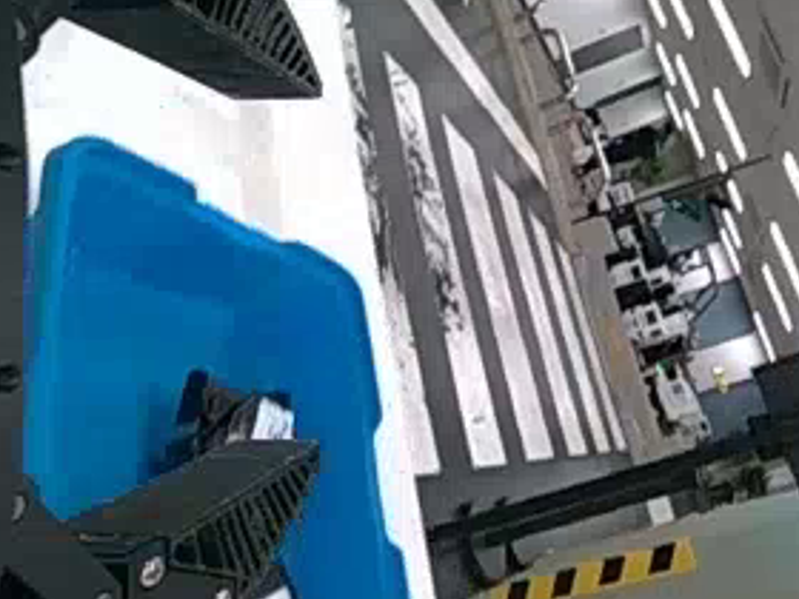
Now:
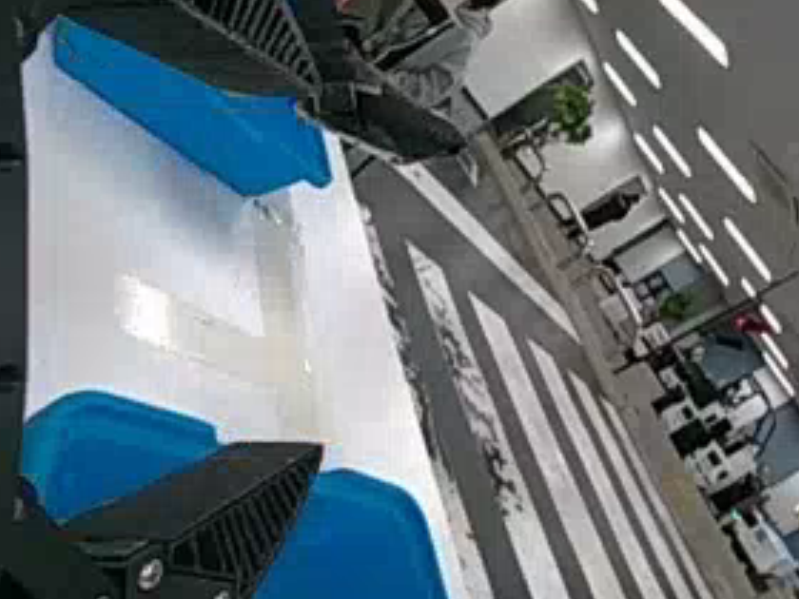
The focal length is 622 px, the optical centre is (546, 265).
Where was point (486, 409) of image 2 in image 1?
[442, 233]
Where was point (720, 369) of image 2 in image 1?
[675, 236]
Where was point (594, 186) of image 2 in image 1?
[592, 29]
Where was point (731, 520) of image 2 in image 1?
[654, 372]
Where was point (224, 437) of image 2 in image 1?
[201, 196]
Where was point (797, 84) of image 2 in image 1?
out of view
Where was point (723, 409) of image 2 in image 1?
[670, 274]
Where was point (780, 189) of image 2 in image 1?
[775, 69]
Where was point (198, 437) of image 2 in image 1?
[182, 191]
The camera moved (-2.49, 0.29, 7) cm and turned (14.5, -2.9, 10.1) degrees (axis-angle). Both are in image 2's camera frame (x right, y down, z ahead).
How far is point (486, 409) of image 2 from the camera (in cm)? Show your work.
In image 1: (442, 233)
Lens distortion: small
With the camera's turn undone = (442, 233) rotated by (-14.5, 2.9, -10.1) degrees = (482, 408)
Shift in x = 482 − 486 = -4 px, too small to triangulate
Depth by eye ≈ 313.7 cm
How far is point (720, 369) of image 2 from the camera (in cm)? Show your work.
In image 1: (675, 236)
Lens distortion: small
With the camera's turn undone = (675, 236) rotated by (-14.5, 2.9, -10.1) degrees = (717, 369)
Shift in x = 717 − 720 = -3 px, too small to triangulate
Depth by eye ≈ 859.7 cm
